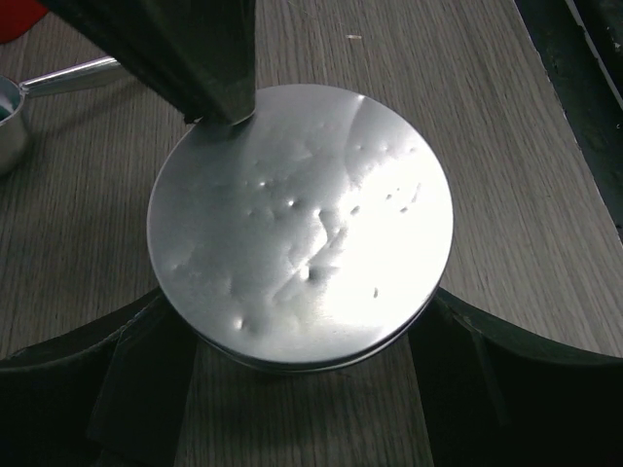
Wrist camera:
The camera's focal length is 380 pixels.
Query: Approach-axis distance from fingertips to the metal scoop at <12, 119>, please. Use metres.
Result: 0.060 metres.
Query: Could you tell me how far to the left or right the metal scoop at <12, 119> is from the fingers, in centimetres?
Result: Left 12.4 centimetres.
